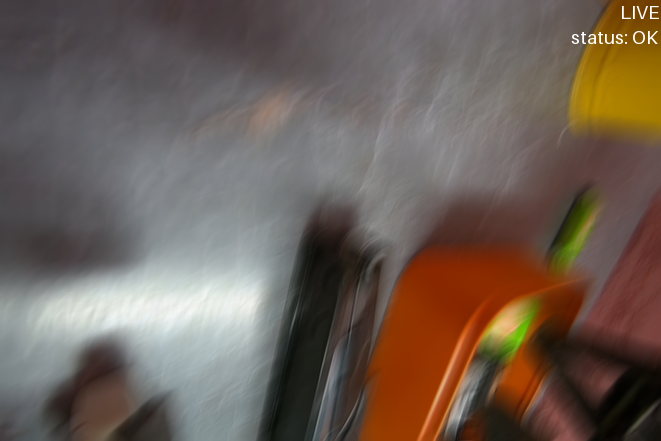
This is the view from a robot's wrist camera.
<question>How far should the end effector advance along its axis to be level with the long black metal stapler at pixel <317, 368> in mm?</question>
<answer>51mm.</answer>
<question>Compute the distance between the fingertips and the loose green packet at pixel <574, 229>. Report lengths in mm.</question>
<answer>370mm.</answer>
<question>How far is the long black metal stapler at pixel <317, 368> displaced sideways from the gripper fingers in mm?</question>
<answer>5mm to the left.</answer>
